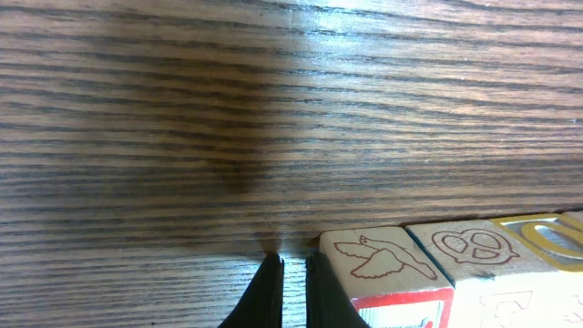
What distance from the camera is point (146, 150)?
8.4 cm

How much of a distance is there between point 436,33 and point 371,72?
2.1 cm

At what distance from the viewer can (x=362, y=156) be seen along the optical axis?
0.09 metres

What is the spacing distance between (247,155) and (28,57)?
0.06 metres

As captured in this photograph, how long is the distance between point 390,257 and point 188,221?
6.3 cm

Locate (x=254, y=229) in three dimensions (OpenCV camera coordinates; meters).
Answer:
(-0.012, 0.021, 0.097)

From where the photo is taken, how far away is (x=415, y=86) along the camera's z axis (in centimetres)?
8.8

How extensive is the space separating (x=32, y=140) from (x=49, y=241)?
3.2 centimetres

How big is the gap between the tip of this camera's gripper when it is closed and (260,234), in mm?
15

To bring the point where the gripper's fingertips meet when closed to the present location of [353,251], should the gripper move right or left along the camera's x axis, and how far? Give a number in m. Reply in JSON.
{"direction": "right", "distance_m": 0.020}

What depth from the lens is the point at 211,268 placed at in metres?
0.10

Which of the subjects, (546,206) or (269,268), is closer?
(269,268)

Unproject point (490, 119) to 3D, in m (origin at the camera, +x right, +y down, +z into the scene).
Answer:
(0.064, -0.014, 0.095)

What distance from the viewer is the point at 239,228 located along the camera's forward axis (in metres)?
0.10

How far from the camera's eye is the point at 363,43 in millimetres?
82

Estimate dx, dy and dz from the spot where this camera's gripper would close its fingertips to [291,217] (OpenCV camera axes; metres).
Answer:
(0.001, -0.016, 0.002)

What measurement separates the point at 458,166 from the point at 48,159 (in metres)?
0.12

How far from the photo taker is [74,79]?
0.08m

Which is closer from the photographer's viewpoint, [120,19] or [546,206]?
[120,19]

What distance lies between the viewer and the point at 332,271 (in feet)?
0.26

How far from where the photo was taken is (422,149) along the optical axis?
9.5 centimetres

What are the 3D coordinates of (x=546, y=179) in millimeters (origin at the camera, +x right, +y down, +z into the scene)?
(91, 5, 105)

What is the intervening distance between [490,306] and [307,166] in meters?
0.06
